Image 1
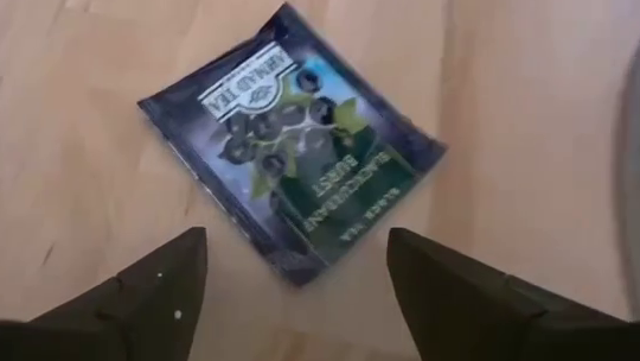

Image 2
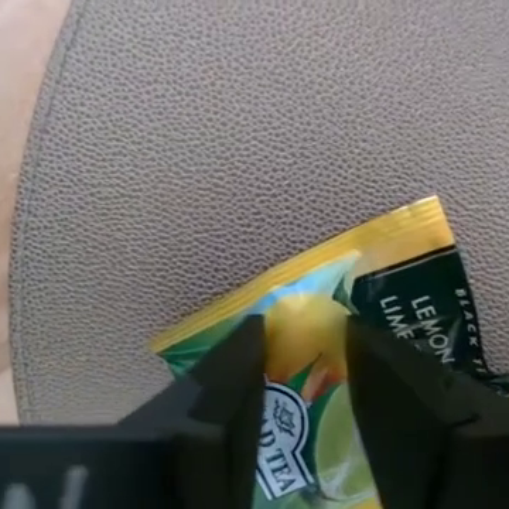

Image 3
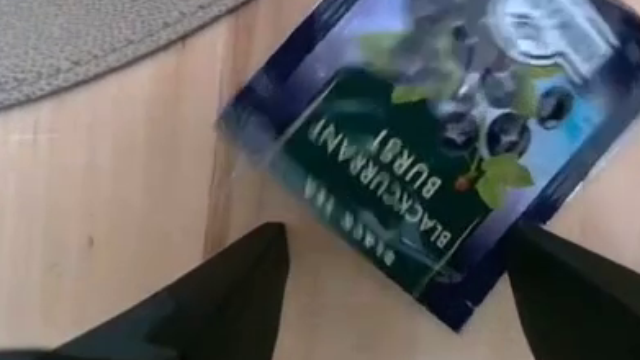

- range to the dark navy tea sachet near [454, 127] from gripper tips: 3 centimeters
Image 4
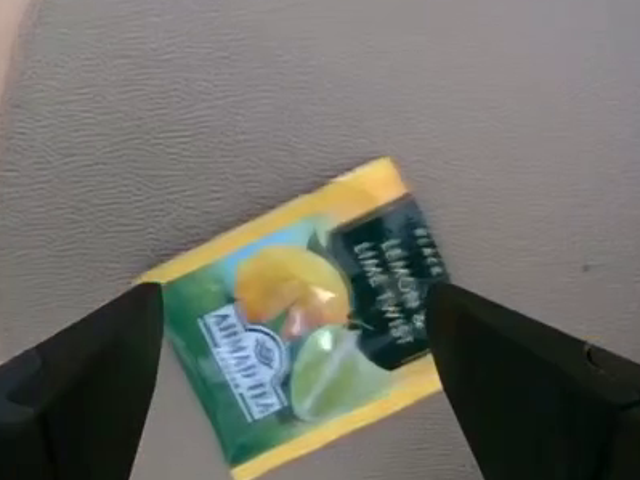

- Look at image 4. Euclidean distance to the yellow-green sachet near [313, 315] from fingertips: 3 centimeters
